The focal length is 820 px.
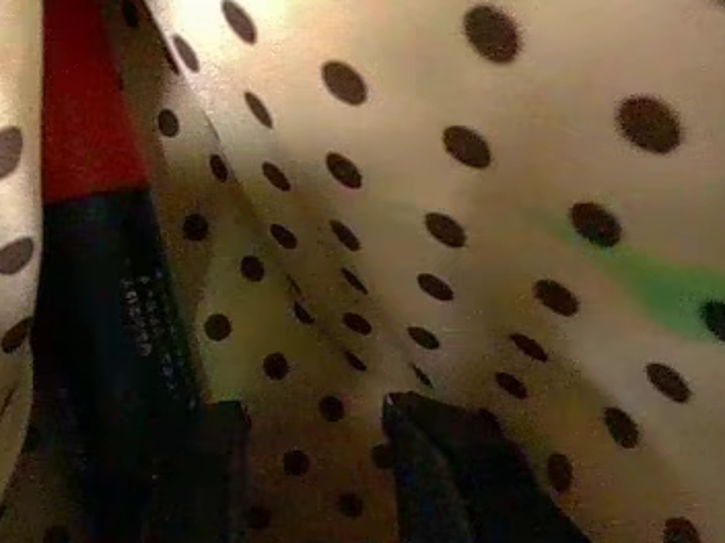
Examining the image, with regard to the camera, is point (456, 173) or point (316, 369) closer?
point (456, 173)

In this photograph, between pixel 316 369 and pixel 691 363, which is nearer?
pixel 691 363

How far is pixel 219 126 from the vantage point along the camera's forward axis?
95 millimetres

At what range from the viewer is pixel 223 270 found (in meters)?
0.106

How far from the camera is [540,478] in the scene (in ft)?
0.279

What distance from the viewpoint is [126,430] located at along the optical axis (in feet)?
0.283

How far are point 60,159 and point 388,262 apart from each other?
0.124 feet

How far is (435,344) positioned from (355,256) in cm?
1.4

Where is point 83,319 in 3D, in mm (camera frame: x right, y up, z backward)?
(-31, -5, -86)

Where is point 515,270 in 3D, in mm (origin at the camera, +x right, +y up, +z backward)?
(14, 0, -76)

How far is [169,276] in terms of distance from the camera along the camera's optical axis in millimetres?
93

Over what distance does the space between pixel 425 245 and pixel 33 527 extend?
0.185 feet

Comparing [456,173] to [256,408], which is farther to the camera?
[256,408]

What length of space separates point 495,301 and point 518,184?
0.015m

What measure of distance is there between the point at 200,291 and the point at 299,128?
0.113ft

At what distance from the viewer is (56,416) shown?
0.091 m

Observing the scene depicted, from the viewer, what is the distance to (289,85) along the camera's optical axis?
0.250ft

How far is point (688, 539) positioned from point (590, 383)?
0.058 ft

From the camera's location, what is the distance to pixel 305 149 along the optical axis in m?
0.081

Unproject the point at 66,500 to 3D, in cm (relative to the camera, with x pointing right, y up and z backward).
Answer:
(-3.5, -2.7, -9.2)

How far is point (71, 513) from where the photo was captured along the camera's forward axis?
3.61 inches
